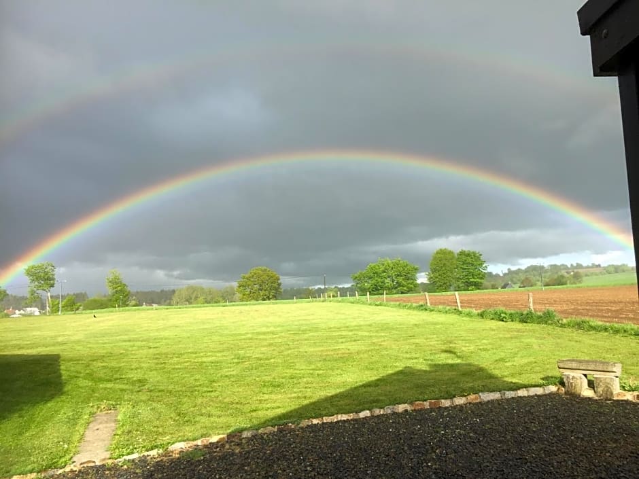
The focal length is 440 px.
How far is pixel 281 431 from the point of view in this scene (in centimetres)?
693

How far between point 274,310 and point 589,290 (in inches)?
2012

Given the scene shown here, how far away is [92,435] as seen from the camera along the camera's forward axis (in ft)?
23.7

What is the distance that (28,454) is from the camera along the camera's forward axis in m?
6.43

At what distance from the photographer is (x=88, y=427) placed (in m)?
7.73

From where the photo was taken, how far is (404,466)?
17.3ft

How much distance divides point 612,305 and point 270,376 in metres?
33.2

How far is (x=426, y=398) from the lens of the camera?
335 inches

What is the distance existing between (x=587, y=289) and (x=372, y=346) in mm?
76143

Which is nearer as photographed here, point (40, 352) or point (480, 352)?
point (480, 352)

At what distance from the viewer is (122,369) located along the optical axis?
45.2 feet

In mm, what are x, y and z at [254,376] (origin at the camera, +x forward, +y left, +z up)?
(11773, 1739, -3679)

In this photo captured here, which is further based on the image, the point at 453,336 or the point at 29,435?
the point at 453,336

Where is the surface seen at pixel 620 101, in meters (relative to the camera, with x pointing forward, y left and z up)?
(1.97, -1.35, 0.62)

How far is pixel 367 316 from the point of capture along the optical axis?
110ft

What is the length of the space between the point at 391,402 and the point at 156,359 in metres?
10.5

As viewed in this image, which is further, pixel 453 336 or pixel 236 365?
pixel 453 336

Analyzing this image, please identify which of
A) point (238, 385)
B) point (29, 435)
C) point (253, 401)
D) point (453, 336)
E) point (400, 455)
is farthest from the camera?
point (453, 336)

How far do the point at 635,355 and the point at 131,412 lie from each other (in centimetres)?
1296

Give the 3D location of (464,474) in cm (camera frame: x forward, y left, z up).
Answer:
(496, -164, -265)

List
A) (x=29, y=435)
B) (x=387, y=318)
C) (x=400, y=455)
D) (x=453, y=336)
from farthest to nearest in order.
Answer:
(x=387, y=318)
(x=453, y=336)
(x=29, y=435)
(x=400, y=455)

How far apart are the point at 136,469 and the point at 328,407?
3586 millimetres

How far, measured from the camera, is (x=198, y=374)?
12.5 metres
